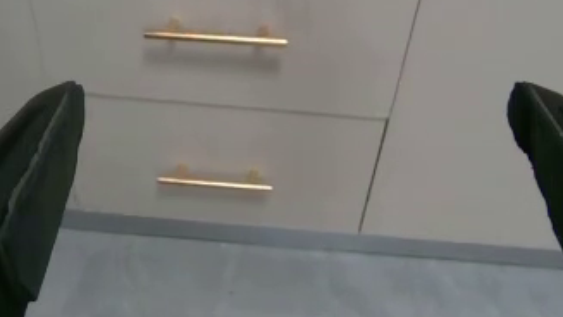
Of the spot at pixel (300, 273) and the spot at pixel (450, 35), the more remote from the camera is the spot at pixel (300, 273).
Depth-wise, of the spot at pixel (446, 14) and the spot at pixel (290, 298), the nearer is the spot at pixel (446, 14).
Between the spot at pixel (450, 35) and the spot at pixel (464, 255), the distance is 45.7 centimeters.
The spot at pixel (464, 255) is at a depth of 92.3 centimeters.
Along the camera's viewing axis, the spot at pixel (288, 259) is 90.3 centimeters out.
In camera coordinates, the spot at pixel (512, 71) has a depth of 61.0 centimeters.
